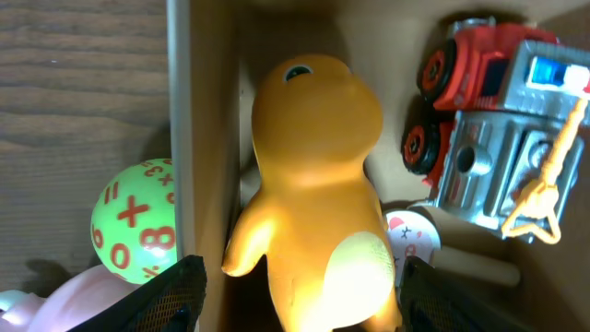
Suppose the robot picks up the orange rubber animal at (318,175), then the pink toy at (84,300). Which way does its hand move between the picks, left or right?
Left
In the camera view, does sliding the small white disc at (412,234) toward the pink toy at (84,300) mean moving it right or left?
Left
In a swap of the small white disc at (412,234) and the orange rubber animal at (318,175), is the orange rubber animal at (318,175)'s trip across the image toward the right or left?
Right
